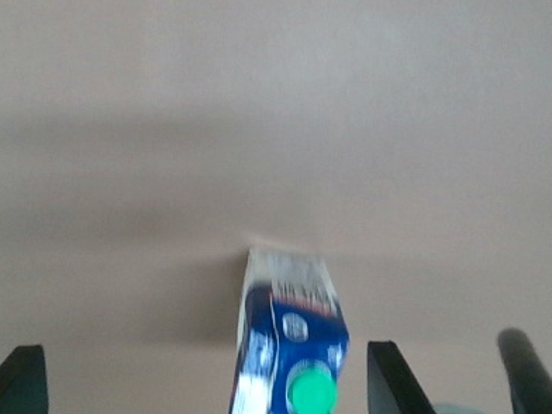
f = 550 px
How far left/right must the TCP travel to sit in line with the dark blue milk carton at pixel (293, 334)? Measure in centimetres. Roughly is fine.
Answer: It comes to 5 cm right.
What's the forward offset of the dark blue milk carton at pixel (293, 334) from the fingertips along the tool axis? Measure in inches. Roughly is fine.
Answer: 7 in in the pointing direction.
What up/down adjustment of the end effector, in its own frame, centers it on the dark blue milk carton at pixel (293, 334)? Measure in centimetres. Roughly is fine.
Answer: You'd move 8 cm down.
